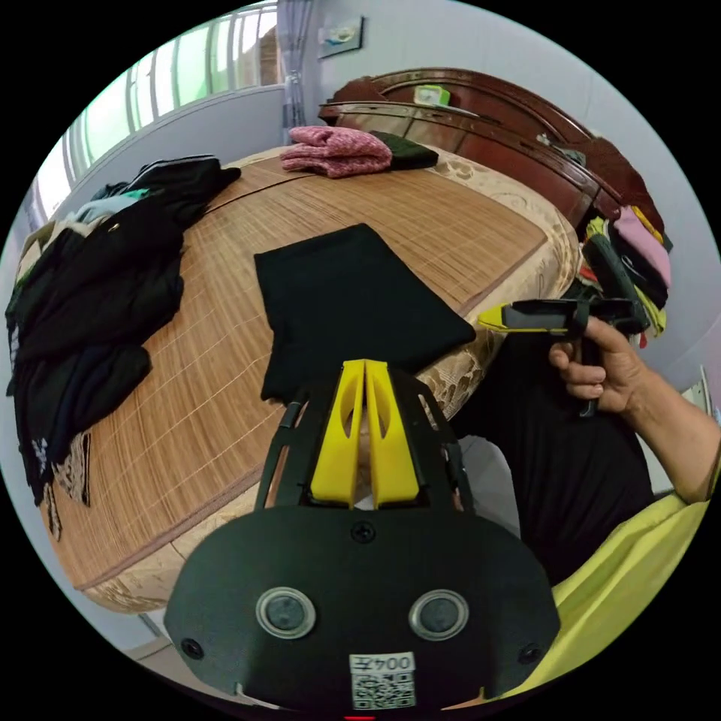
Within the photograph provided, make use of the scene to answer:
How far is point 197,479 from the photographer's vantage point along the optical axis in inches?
6.10

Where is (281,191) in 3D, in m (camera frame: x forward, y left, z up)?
(0.429, 0.217, 0.469)

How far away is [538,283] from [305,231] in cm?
47.2

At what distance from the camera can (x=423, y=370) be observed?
0.715ft

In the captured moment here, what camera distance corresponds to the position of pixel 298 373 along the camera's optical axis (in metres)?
0.191

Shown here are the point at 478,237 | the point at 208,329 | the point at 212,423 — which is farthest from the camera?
the point at 478,237

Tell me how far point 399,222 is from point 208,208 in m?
0.546

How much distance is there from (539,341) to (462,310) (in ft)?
0.401

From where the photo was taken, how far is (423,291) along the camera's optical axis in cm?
24.1

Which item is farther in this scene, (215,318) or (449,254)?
(449,254)

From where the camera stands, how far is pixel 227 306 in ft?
0.819

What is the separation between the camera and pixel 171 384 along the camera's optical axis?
19.8cm

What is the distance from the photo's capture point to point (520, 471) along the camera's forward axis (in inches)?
8.67

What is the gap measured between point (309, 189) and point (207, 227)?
276 millimetres

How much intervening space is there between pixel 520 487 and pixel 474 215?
57.7 cm

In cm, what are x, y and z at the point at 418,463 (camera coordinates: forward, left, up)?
(6.8, -2.0, -3.4)

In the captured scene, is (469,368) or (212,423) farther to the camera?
(469,368)

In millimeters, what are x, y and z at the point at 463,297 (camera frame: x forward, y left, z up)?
(266, -141, 96)

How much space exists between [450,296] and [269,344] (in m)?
0.239

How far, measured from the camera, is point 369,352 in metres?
0.205

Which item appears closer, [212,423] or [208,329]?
[212,423]

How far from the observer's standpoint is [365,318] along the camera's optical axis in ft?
0.724

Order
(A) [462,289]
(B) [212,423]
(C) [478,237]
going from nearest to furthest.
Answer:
(B) [212,423], (A) [462,289], (C) [478,237]
